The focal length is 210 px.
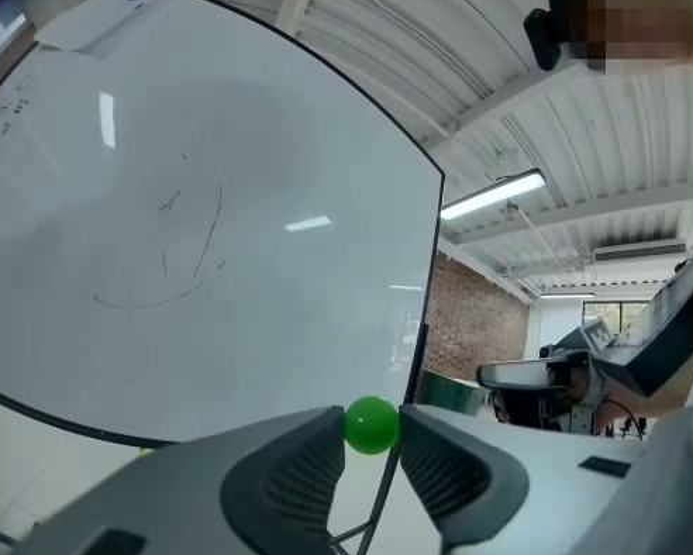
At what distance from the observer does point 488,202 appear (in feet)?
6.802

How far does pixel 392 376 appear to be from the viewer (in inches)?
23.49

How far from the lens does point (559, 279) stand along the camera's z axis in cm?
412.1

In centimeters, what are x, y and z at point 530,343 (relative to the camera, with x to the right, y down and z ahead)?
(559.1, 194.3, 490.2)

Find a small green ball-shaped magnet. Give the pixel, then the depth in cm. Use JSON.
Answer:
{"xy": [372, 426], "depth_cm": 9.1}

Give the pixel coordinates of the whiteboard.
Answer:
(176, 223)

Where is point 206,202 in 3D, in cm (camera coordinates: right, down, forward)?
(-25.4, -13.8, 34.9)

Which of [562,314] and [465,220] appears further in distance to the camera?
[562,314]

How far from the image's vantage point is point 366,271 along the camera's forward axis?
1.825 feet

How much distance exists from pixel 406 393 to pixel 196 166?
2.666ft

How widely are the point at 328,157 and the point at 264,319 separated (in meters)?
0.407

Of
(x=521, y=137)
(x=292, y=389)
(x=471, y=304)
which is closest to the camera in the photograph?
(x=292, y=389)

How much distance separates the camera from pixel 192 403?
1.013 ft

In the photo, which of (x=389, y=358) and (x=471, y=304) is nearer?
(x=389, y=358)

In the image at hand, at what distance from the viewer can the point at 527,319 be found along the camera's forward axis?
5.294 metres

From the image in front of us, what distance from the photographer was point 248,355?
0.379 m

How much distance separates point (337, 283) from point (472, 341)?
181.26 inches

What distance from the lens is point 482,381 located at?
0.674 ft

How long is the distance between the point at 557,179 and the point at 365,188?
2905 millimetres
